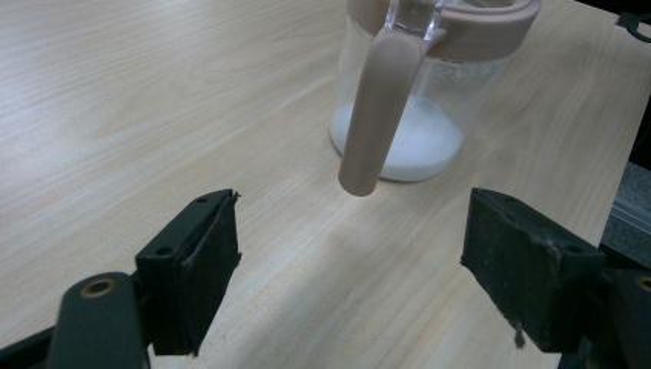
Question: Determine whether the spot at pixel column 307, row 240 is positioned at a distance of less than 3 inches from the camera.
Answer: No.

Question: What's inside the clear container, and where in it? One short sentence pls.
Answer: A white substance is in the bottom of the clear container.

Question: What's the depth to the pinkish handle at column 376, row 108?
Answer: Around 4.5 inches.

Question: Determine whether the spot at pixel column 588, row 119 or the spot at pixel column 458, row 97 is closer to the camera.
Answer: The spot at pixel column 458, row 97.

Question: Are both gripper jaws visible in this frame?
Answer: Yes, both are visible.

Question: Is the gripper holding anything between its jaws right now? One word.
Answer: No

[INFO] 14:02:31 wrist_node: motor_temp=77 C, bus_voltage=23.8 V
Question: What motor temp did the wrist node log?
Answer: 77 C

